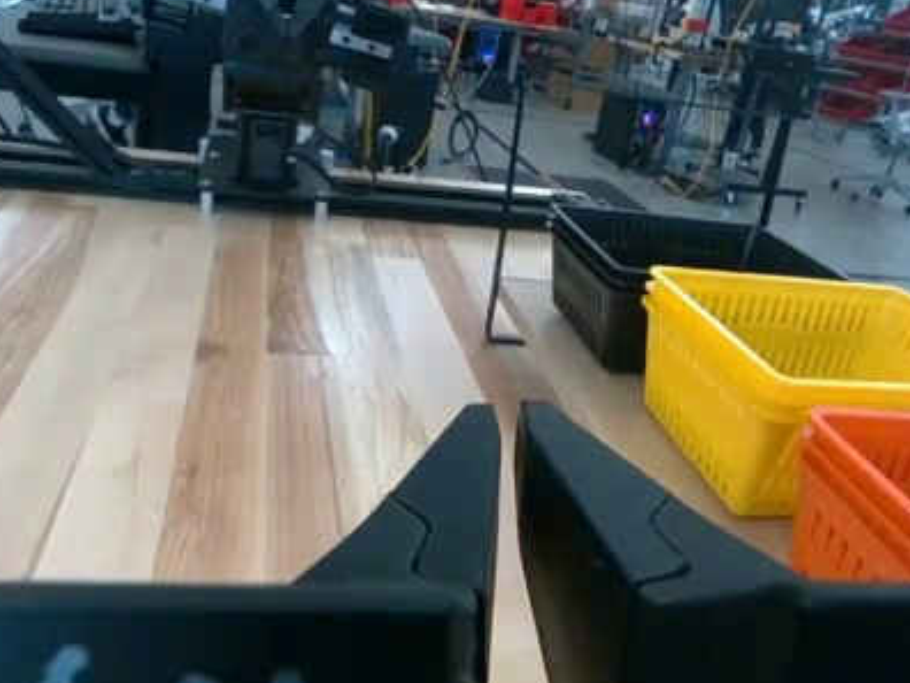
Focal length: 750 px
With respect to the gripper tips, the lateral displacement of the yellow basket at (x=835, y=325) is 20.0cm to the right.
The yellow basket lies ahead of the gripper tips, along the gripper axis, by 26.8cm.
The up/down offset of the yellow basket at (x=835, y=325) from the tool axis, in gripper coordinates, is 9.0cm down.
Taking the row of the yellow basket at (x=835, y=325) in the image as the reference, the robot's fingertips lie below it.
